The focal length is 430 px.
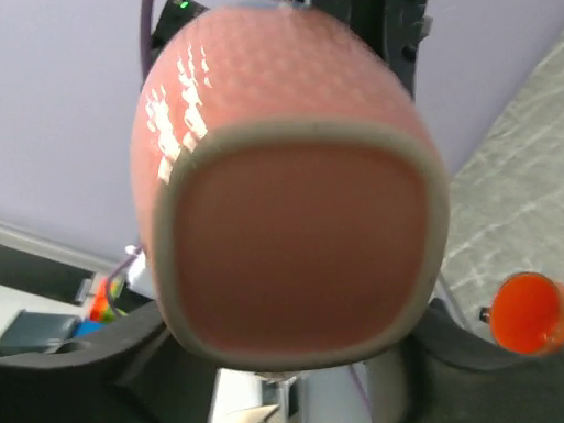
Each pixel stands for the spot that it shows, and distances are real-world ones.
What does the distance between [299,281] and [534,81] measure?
73.1 centimetres

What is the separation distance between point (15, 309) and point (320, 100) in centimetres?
337.7

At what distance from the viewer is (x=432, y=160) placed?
6.6cm

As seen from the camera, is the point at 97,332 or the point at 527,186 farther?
the point at 527,186

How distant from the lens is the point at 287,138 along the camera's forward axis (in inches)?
2.45

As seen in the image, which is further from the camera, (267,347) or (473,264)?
(473,264)

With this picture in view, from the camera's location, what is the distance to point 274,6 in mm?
108

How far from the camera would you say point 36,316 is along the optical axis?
2.785 m

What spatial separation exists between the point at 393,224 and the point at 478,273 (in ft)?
2.030

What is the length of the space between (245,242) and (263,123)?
1.8 cm

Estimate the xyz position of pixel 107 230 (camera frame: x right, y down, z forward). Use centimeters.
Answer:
(-31.1, 3.3, 78.9)

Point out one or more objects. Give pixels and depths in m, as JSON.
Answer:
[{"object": "orange mug", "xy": [538, 314], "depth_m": 0.458}]

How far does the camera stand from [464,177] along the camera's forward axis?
72.8 centimetres

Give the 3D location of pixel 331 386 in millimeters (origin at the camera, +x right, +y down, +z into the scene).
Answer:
(104, 366, 895)

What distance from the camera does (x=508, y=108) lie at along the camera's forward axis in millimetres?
686

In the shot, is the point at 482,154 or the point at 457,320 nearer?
the point at 457,320

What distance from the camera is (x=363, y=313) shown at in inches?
3.01

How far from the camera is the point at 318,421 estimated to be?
893 mm
